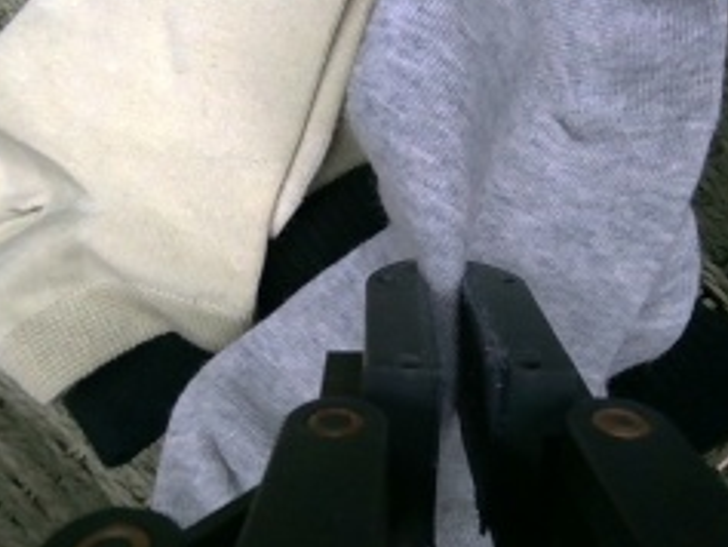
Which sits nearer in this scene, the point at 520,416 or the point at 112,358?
the point at 520,416

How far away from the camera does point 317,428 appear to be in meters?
0.071

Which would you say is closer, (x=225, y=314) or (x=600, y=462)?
(x=600, y=462)

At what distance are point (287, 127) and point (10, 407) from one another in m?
0.118

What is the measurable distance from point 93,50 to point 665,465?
0.138 meters

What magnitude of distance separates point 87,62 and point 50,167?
25 mm

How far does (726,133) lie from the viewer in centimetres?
17.1

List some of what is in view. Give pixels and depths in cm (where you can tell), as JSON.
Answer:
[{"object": "grey sock", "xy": [560, 106]}, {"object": "cream sock", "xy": [158, 106], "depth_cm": 14.2}, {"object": "black sock", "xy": [145, 382], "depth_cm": 15.8}]

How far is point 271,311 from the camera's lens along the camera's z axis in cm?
14.1

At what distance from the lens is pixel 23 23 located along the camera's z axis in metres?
0.152

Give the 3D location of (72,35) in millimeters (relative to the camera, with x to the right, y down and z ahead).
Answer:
(-64, -53, 148)

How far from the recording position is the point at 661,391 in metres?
0.152

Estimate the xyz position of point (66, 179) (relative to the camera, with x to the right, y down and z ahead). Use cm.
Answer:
(-6.6, -2.1, 15.1)

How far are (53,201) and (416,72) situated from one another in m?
0.098

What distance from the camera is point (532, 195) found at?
0.389 feet

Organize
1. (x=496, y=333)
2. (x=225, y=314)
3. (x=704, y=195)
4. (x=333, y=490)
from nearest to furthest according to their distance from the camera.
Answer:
1. (x=333, y=490)
2. (x=496, y=333)
3. (x=225, y=314)
4. (x=704, y=195)

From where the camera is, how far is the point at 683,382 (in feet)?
0.497

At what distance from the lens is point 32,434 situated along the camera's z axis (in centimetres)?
18.7
